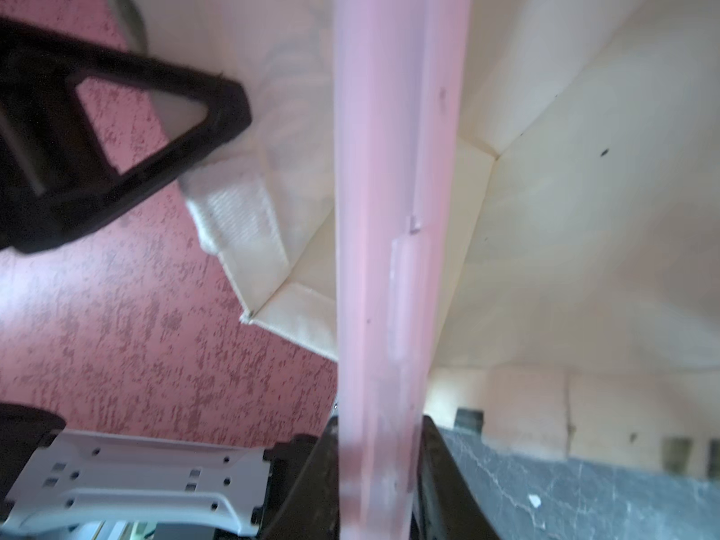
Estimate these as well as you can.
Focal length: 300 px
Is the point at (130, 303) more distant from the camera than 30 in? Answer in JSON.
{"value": false}

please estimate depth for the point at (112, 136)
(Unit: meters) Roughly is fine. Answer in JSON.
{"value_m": 0.49}

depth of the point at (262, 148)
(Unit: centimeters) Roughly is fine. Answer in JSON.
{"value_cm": 14}

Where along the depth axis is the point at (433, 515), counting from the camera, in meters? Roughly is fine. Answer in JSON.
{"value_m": 0.07}

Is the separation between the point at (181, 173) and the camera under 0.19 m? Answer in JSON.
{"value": true}

